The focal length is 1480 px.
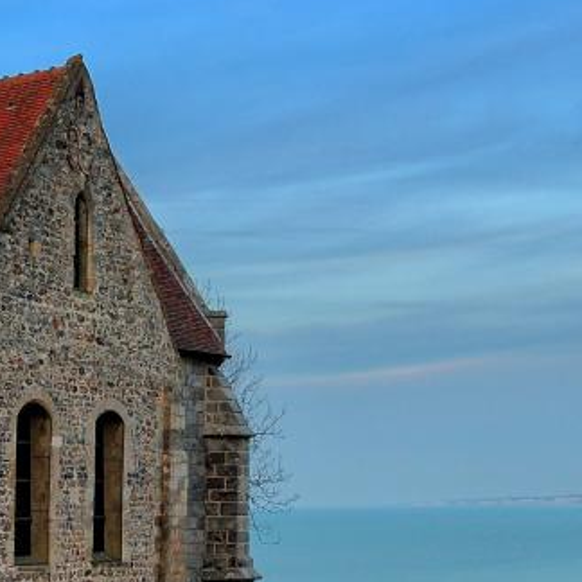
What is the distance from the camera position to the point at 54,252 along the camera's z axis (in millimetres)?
18393

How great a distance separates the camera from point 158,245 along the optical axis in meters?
24.1

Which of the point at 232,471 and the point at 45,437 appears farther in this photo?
the point at 232,471

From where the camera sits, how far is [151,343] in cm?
2029

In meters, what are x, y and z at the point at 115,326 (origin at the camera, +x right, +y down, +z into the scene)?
(-2.32, 0.46, 19.54)

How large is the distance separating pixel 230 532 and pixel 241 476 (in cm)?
86

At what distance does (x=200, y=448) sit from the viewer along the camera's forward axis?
72.2 ft

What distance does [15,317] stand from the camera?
57.9 feet

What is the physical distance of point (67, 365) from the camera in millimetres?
18520

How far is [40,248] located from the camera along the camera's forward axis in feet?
59.5

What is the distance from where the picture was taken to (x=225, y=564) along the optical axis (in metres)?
22.0

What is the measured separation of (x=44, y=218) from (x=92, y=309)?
1495 mm

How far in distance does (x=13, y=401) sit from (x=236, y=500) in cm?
561

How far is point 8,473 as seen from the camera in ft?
57.0

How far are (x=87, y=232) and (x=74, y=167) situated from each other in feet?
2.82

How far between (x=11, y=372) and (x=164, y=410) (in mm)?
3412

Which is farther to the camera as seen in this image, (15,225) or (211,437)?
(211,437)

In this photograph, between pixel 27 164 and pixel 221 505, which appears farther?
pixel 221 505

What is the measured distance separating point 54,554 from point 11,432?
1.71 m

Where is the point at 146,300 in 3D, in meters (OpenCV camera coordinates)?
(-1.98, 0.14, 20.20)

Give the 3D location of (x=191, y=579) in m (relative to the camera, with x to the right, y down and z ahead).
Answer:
(-1.43, 4.13, 21.02)
